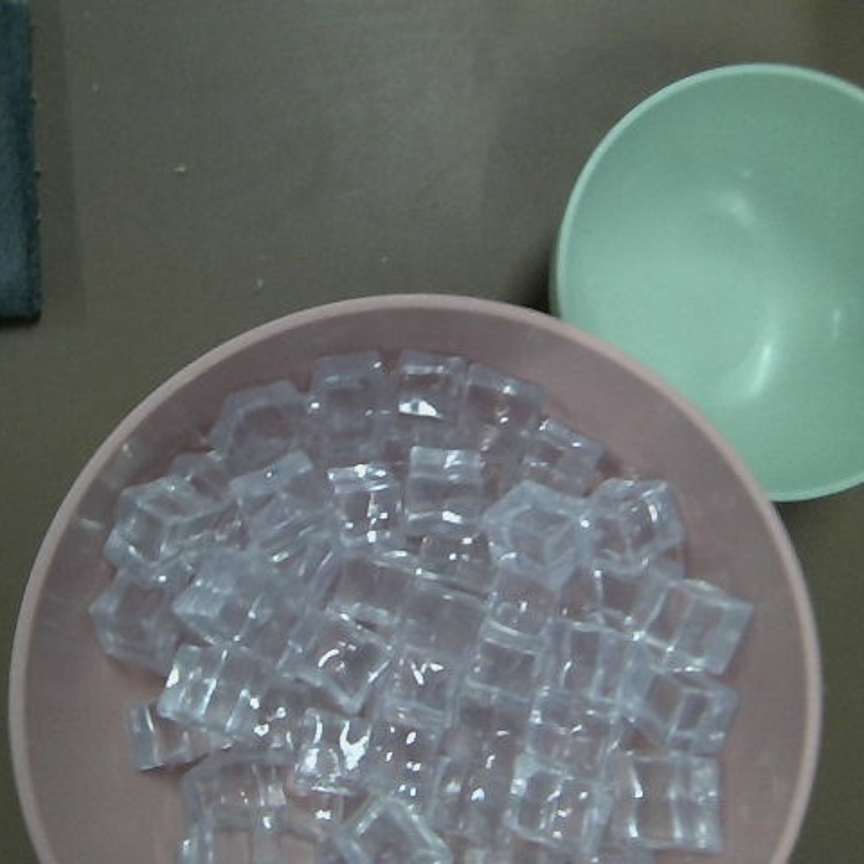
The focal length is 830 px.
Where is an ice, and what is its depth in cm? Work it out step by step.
Location: (670, 791)
Edge pixels: (618, 802), (719, 802)
Apparent size = 719 - 618 = 101 px
Actual size: about 2.6 cm
Distance from the camera = focal length * actual size / apparent size = 830 * 2.6 / 101 = 21.4 cm
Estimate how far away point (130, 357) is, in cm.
29.8
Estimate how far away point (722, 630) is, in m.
0.228
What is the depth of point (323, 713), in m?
0.245
